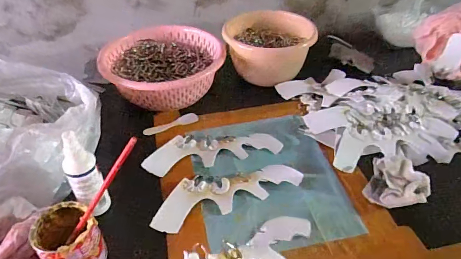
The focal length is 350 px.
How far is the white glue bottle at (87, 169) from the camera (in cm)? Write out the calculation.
Opposite edges: (66, 131), (99, 215)
Real span ≈ 11.2 cm
Span in pixels = sqrt((99 - 66)^2 + (215 - 131)^2) = 90 px
Depth = focal length * real span / span in pixels = 350 * 11.2 / 90 = 43.6 cm
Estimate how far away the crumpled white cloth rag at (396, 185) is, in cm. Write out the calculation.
Opposite edges: (362, 189), (430, 189)
Real span ≈ 9.1 cm
Span in pixels = 430 - 362 = 68 px
Depth = focal length * real span / span in pixels = 350 * 9.1 / 68 = 46.8 cm
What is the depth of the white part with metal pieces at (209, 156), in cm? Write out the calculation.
Opposite edges: (140, 166), (276, 138)
Real span ≈ 21.9 cm
Span in pixels = sqrt((276 - 140)^2 + (166 - 138)^2) = 139 px
Depth = focal length * real span / span in pixels = 350 * 21.9 / 139 = 55.1 cm
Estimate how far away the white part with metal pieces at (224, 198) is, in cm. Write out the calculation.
Opposite edges: (149, 226), (295, 169)
Real span ≈ 21.8 cm
Span in pixels = sqrt((295 - 149)^2 + (226 - 169)^2) = 157 px
Depth = focal length * real span / span in pixels = 350 * 21.8 / 157 = 48.6 cm
